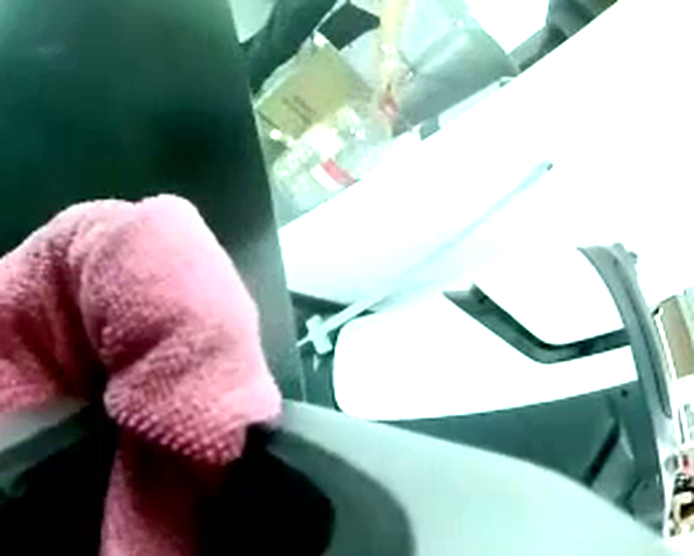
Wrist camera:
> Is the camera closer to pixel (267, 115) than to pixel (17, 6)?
no
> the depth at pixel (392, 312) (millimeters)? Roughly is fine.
about 1356 mm
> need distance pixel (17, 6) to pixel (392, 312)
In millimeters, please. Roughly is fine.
about 1292 mm
